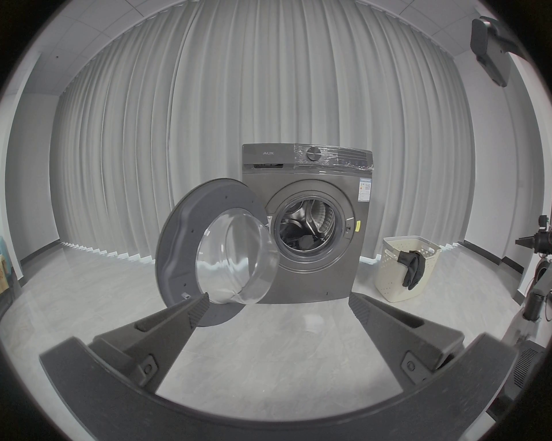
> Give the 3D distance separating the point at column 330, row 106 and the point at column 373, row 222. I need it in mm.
983
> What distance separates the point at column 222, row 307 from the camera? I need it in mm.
393
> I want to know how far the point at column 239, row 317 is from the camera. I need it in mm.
702
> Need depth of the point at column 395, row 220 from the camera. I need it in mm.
1101
